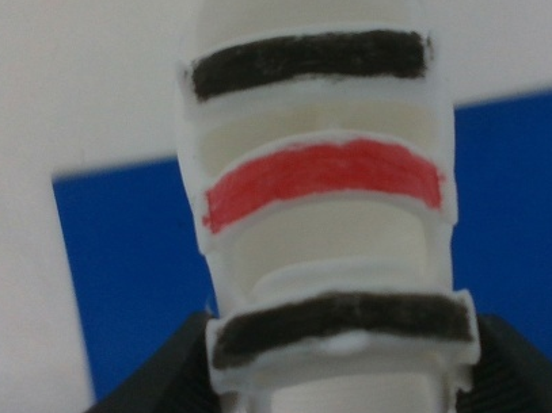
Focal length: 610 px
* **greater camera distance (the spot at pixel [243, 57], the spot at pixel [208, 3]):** the spot at pixel [208, 3]
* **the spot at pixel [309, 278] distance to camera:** 105 mm
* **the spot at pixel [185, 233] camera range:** 194 mm
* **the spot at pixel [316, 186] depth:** 109 mm
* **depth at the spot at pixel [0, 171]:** 200 mm
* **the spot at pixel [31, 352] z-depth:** 208 mm
